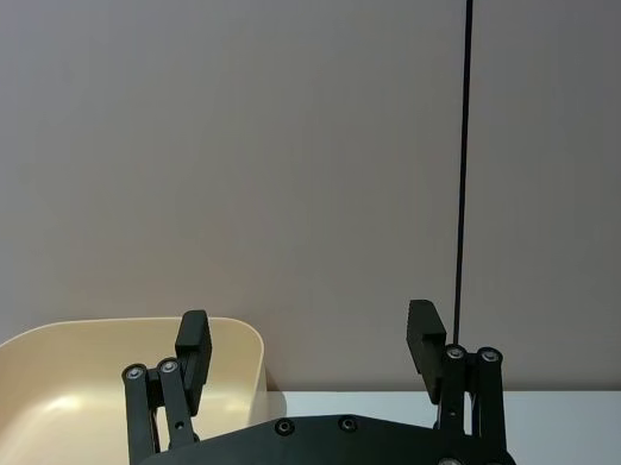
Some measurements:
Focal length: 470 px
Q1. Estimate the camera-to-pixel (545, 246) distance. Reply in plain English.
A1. Maybe 14.0 inches.

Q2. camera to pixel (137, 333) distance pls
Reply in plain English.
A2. Depth: 16.5 inches.

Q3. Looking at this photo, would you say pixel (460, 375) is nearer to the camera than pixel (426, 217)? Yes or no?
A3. yes

